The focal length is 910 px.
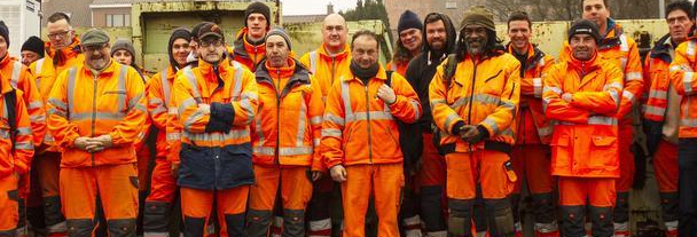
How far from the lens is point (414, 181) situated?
6545 mm

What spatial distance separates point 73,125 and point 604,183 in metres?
3.45

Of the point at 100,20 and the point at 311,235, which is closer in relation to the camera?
the point at 311,235

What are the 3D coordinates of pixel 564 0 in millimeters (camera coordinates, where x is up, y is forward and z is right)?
(3837, 29846, 6988)

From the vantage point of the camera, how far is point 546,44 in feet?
26.0

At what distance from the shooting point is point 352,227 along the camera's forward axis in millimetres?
6124

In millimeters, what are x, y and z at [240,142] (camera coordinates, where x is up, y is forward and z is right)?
(-157, 5864, -707)

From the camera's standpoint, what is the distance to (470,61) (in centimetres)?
617

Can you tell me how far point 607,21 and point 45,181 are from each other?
13.7 ft

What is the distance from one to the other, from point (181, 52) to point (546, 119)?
272cm

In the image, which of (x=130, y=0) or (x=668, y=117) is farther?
(x=130, y=0)

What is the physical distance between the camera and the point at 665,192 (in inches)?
256

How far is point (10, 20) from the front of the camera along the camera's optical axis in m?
9.68

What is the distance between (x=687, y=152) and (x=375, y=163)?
2.05 metres

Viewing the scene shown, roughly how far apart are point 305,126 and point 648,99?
7.93ft

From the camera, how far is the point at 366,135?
6055mm

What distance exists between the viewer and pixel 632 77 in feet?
20.6

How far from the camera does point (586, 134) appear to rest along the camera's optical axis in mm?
5906

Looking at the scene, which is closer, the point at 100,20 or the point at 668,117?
the point at 668,117

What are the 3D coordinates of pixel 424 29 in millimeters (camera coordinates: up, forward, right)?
(651, 6623, 550)

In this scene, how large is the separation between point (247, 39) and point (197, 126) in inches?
48.0
